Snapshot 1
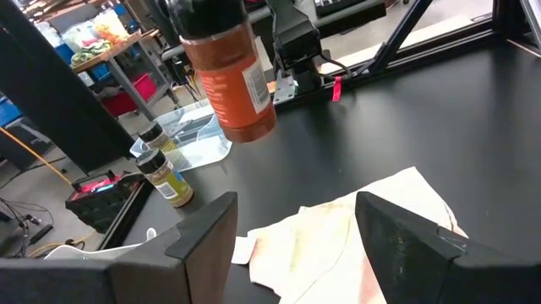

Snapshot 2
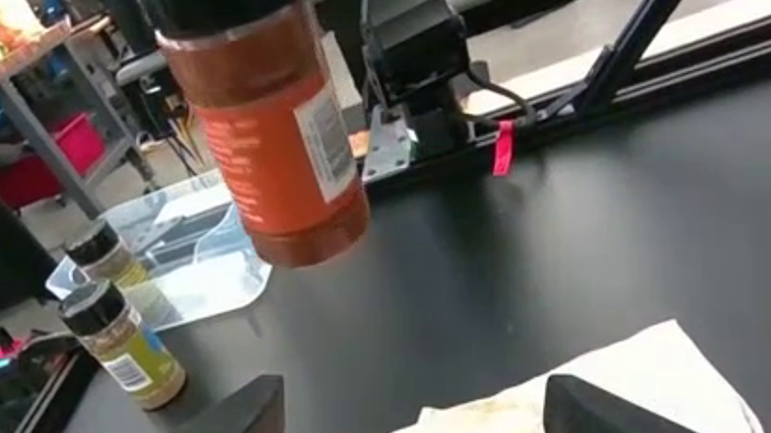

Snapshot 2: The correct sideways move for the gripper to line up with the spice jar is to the left.
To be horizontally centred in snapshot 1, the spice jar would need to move right.
